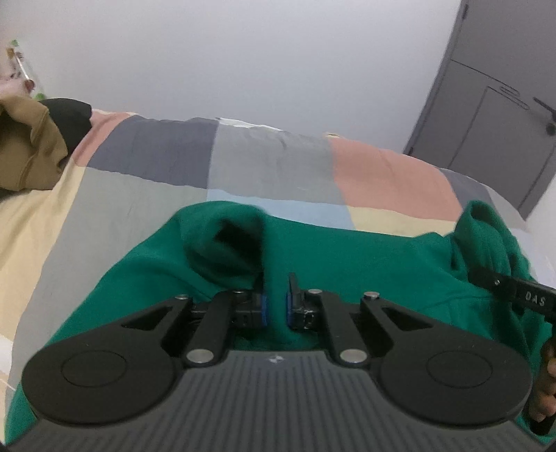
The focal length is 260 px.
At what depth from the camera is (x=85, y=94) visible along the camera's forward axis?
99.5cm

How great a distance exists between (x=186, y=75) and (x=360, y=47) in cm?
93.0

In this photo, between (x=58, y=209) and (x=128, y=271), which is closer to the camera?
(x=128, y=271)

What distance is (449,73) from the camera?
1106mm

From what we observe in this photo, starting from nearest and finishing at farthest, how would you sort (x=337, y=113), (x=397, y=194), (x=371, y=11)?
(x=397, y=194) → (x=371, y=11) → (x=337, y=113)

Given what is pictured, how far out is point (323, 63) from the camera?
1168mm

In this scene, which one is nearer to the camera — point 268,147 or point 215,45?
point 268,147

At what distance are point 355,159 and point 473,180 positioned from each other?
0.33m

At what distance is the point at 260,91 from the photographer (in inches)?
48.88

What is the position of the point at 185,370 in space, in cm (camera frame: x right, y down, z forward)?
(-2.4, 3.8, 5.6)

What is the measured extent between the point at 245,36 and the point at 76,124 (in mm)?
1075

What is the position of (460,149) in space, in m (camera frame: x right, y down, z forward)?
(1.003, -0.404, 1.115)

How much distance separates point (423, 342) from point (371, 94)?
5.170 ft

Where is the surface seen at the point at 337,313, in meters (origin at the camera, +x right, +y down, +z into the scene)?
(0.021, 0.031, 0.084)

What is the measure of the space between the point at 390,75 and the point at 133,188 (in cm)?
152.5

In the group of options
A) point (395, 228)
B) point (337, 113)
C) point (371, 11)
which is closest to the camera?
point (395, 228)

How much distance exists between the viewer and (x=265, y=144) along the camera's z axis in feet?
1.19

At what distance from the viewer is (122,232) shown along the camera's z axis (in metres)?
0.22

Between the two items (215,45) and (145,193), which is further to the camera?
(215,45)

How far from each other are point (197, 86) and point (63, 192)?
1.14 meters

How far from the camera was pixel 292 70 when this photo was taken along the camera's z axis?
1177 mm

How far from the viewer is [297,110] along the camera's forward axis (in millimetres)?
1350

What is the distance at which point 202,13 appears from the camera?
0.88 m
